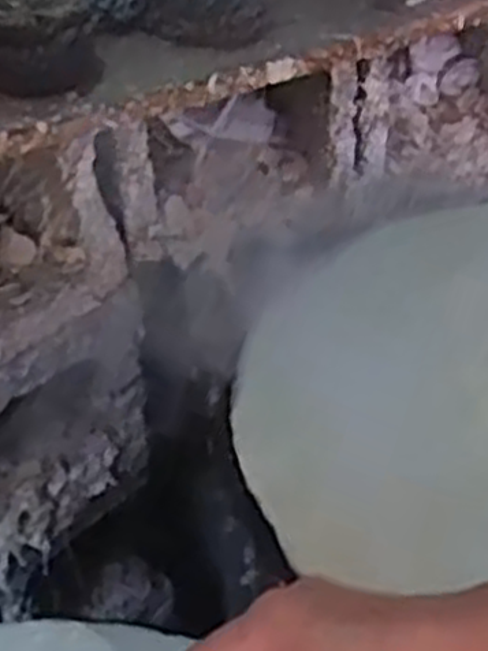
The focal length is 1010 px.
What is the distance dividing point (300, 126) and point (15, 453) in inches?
13.77

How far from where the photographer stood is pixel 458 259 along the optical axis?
2.280 ft

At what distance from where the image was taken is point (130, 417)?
0.877 m

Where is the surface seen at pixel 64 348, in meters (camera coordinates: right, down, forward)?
(-0.134, 0.015, 0.801)

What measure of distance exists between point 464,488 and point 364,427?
0.066 m

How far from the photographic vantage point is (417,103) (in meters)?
0.913

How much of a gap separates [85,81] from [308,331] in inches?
7.94

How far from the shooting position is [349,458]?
0.569 meters

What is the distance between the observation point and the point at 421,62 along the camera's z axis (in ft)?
2.966

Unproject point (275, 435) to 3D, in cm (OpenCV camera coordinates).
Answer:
(1.9, 6.2, 59.1)

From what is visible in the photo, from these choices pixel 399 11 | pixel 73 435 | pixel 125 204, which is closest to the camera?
pixel 399 11

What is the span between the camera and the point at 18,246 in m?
0.792

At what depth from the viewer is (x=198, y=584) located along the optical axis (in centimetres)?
124.5

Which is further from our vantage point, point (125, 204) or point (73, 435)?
point (73, 435)

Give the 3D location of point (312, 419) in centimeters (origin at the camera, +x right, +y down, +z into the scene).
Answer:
(4.0, 5.3, 59.1)

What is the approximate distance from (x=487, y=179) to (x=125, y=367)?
1.189ft

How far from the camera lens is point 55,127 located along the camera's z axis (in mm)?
592

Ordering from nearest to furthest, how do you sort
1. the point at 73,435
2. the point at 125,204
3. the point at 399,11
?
the point at 399,11 → the point at 125,204 → the point at 73,435

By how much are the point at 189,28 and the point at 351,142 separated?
0.682 ft

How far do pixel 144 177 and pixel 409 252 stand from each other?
213mm

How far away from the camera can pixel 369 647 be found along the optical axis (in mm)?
379

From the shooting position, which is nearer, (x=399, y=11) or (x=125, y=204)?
(x=399, y=11)
